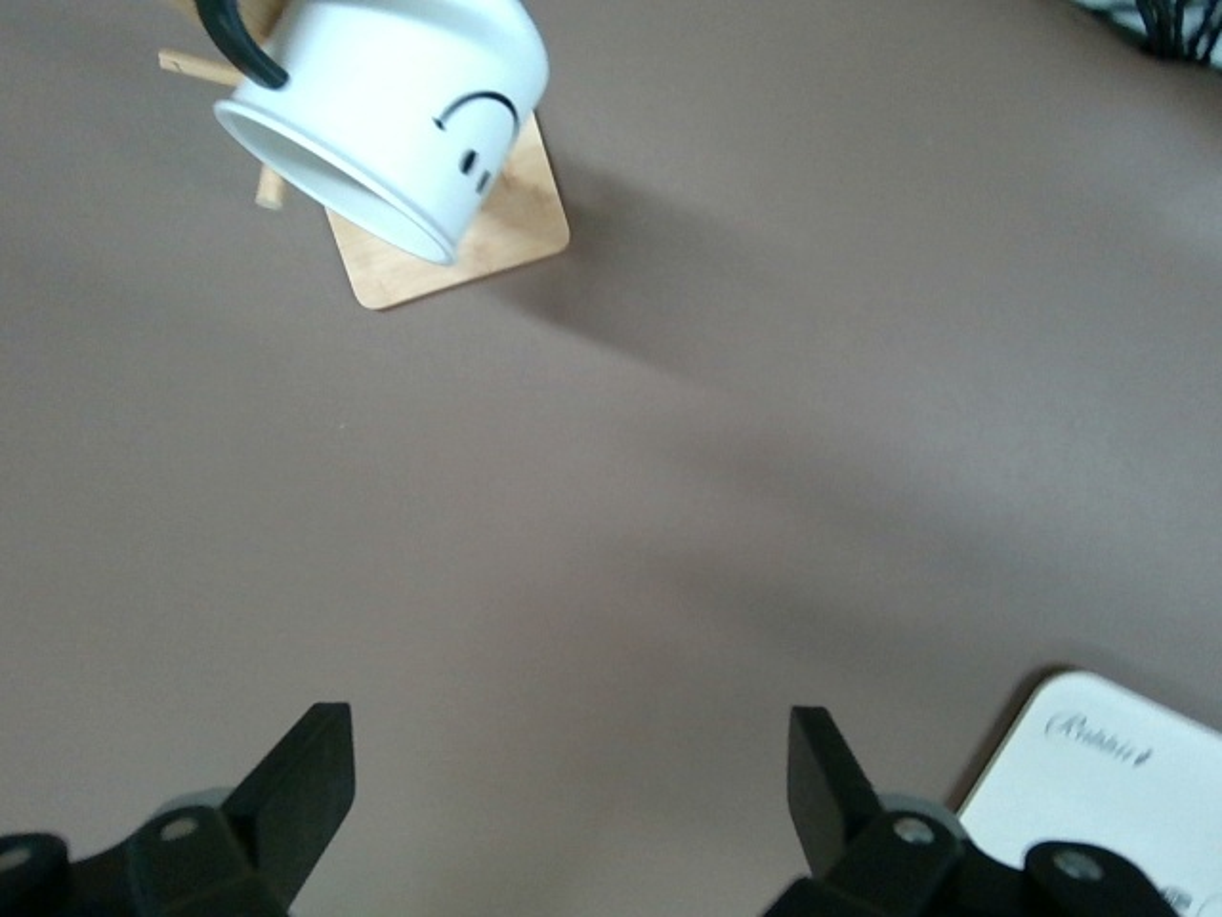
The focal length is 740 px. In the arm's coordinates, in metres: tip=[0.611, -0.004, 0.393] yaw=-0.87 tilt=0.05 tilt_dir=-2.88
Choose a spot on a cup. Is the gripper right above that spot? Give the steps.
Cup: at (382, 107)
Where the gripper would land: (615, 477)
Gap right in the image ≈ -0.064 m
Gap up in the image ≈ 0.168 m
Image right, in the arm's axes = (cos(yaw), sin(yaw)) = (cos(-0.87), sin(-0.87)) = (0.645, -0.764)
Image up, in the arm's axes = (-sin(yaw), cos(yaw)) = (0.764, 0.645)
Move = gap right × image right + gap up × image up = -0.064 × (0.645, -0.764) + 0.168 × (0.764, 0.645) = (0.087, 0.157) m
New position = tip + move = (0.611, -0.004) + (0.087, 0.157) = (0.698, 0.153) m
Distance to move = √(0.087² + 0.157²) = 0.179 m
Lined up (within 0.02 m)? 0.179 ≥ 0.02, so no
